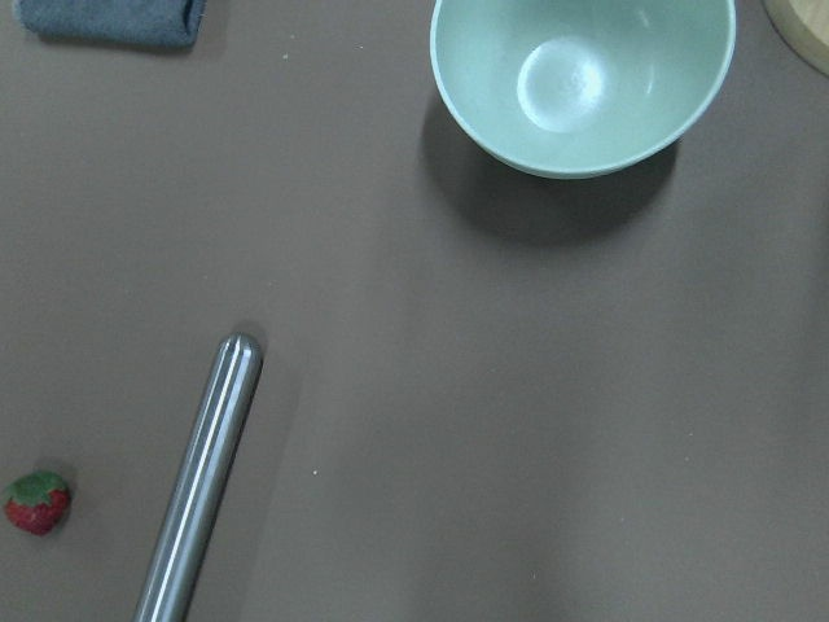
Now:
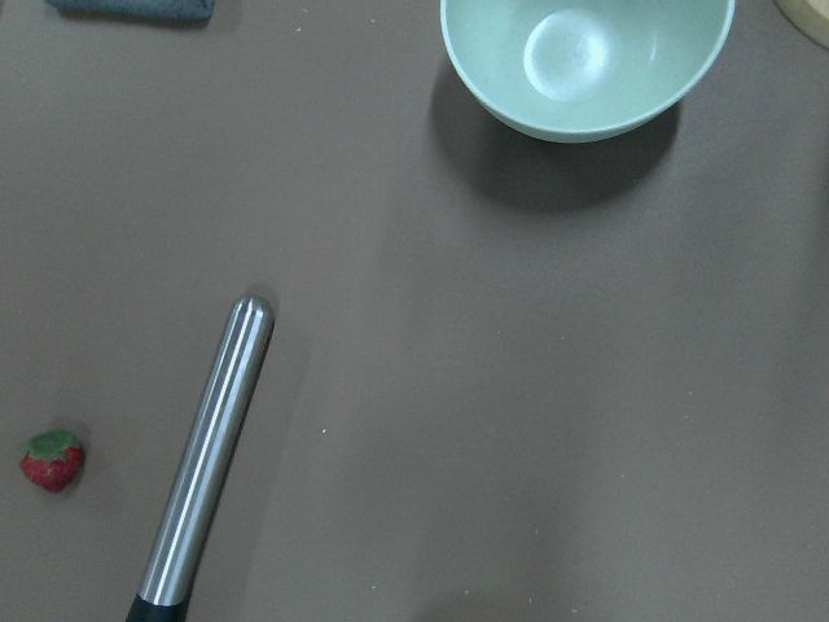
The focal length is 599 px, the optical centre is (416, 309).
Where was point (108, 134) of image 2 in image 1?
[90, 164]
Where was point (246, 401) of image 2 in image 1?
[235, 441]
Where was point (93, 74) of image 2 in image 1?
[75, 102]
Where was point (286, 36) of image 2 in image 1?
[273, 63]
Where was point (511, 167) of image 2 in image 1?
[504, 200]
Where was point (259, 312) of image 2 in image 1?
[247, 352]
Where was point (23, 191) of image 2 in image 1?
[5, 222]
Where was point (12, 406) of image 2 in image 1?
out of view
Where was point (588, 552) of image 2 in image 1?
[587, 598]
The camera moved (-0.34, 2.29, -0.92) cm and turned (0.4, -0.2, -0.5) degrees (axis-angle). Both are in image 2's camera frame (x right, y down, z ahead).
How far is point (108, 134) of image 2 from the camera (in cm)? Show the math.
In image 1: (90, 164)
Lens distortion: small
With the camera's turn undone = (90, 164) rotated by (-0.4, 0.2, 0.5) degrees = (95, 166)
Parallax in y = 166 - 134 = 32 px
Pixels from centre = 166 - 309 = -143 px
Depth = (focal length * move down - pixels from centre * move ahead) / parallax = (599 * 2.29 - (-143) * (-0.92)) / 32 = (1371.71 - 131.56) / 32 = 1240.15 / 32 = 38.8 cm
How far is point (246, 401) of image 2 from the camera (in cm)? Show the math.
In image 1: (235, 441)
Lens distortion: small
With the camera's turn undone = (235, 441) rotated by (-0.4, 0.2, 0.5) degrees = (236, 444)
Parallax in y = 444 - 401 = 43 px
Pixels from centre = 444 - 309 = 135 px
Depth = (focal length * move down - pixels from centre * move ahead) / parallax = (599 * 2.29 - 135 * (-0.92)) / 43 = (1371.71 - (-124.2)) / 43 = 1495.91 / 43 = 34.8 cm
